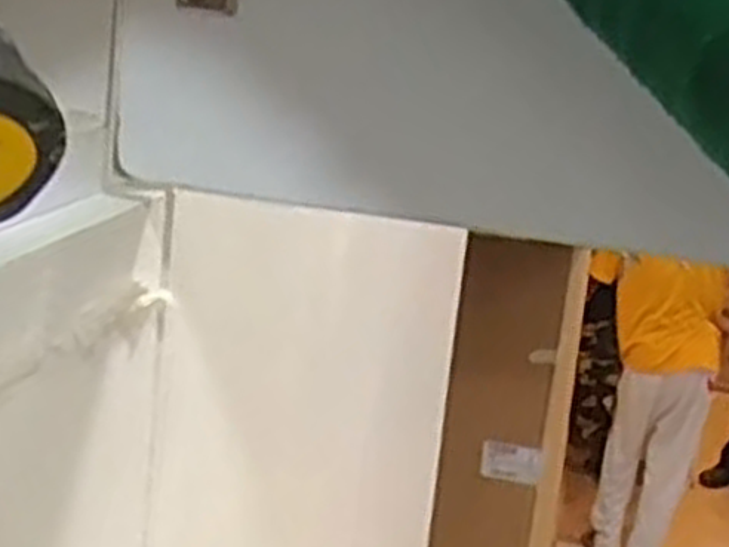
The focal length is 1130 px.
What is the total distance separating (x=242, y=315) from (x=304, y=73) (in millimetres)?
191

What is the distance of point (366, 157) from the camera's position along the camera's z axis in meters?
0.425

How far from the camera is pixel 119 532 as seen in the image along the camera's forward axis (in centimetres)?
49.6

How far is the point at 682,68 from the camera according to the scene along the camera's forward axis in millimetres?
290

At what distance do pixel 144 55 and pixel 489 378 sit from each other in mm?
1807

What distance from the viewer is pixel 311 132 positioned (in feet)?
1.394

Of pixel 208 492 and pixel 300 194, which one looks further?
pixel 208 492

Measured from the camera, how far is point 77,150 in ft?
1.497

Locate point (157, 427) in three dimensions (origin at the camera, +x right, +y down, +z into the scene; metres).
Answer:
(-0.090, 0.067, 0.511)

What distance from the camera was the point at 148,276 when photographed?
469 millimetres

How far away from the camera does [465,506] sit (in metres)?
2.270

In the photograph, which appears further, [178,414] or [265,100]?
[178,414]

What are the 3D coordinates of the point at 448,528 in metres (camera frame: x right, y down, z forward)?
(0.167, 0.504, 2.278)

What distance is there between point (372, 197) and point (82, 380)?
4.93 inches

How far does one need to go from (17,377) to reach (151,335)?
0.363 feet

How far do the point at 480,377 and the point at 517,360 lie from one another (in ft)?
0.256

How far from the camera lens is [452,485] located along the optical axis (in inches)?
89.10

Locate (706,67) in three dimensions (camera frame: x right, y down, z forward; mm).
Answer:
(88, -53, 283)

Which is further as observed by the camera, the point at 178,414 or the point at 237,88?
the point at 178,414

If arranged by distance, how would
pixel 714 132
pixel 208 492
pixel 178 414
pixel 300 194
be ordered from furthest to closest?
1. pixel 208 492
2. pixel 178 414
3. pixel 300 194
4. pixel 714 132

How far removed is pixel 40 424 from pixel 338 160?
0.459 feet

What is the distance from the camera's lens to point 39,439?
0.404m

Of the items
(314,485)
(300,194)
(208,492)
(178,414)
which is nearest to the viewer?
(300,194)
